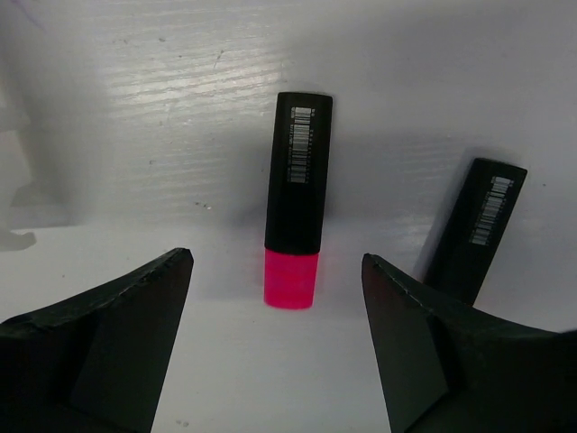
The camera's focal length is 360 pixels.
Does the TCP fall short of the pink-tipped marker at pixel column 299, row 164 after 5 cm along its heading? Write 1 for yes and 0 for no. Answer: 0
How far sideways must you move the gripper to be aligned with the pink-tipped marker at pixel column 299, row 164, in centimeters? Answer: right by 1.1
